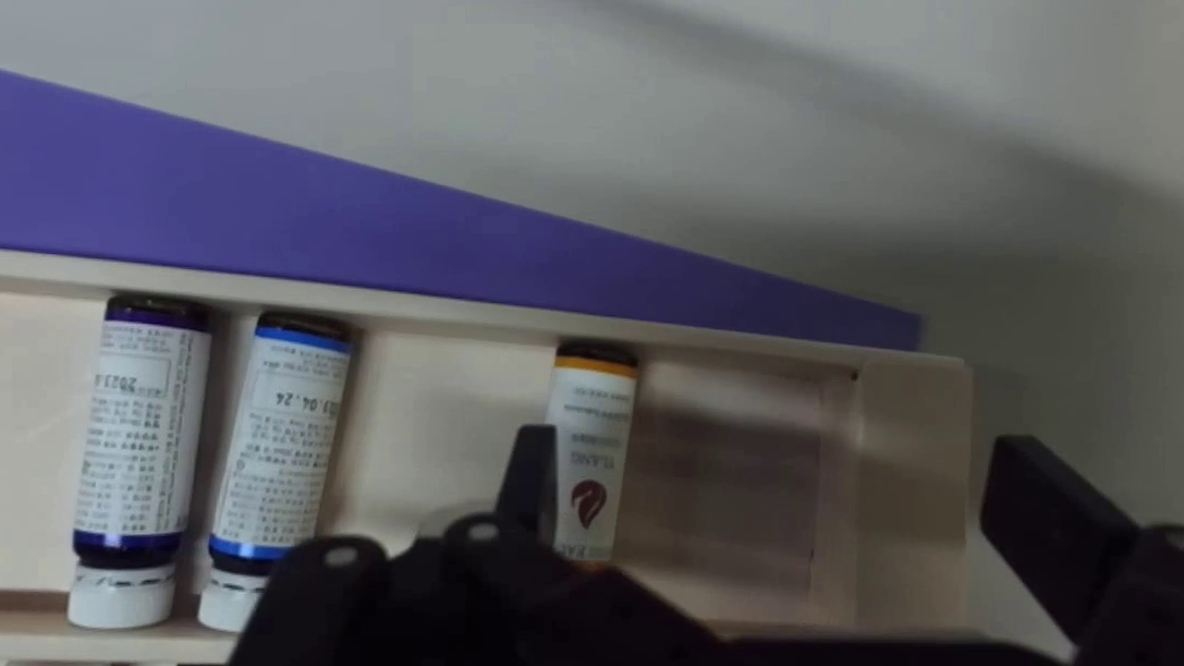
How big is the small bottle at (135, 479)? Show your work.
True span ≈ 8.0 cm
Endpoints: (115, 627), (161, 298)
Span in the image = sqrt((161 - 115)^2 + (627 - 298)^2) = 332 px
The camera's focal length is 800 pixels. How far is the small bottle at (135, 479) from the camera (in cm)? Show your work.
Depth = focal length * true span / span in the image = 800 * 8.0 / 332 = 19.3 cm
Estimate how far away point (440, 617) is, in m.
0.11
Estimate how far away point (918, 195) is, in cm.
27.2
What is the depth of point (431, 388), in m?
0.23
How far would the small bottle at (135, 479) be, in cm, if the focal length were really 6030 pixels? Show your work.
Depth = focal length * true span / span in the image = 6030 * 8.0 / 332 = 145.3 cm
